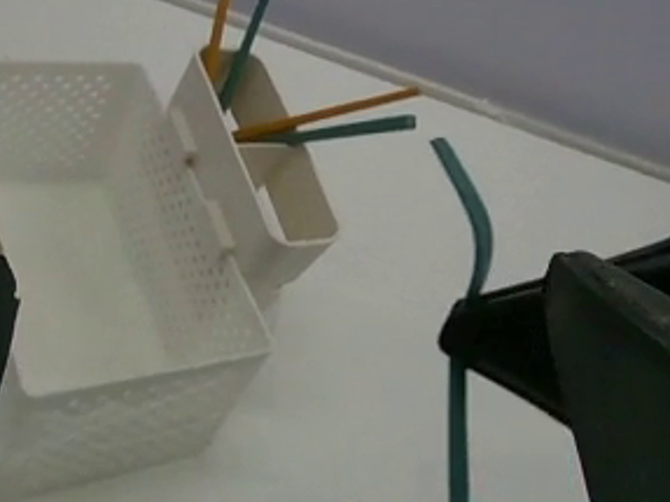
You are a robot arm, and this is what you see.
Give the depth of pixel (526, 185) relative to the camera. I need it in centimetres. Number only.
78.8

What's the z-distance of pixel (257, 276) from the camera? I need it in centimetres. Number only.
44.9

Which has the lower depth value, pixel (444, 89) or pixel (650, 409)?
pixel (650, 409)

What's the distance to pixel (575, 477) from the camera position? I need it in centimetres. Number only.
60.0

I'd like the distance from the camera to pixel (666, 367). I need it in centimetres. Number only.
10.1

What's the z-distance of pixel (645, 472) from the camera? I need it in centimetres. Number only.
10.9

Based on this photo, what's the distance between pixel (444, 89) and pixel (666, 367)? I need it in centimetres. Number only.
74.9

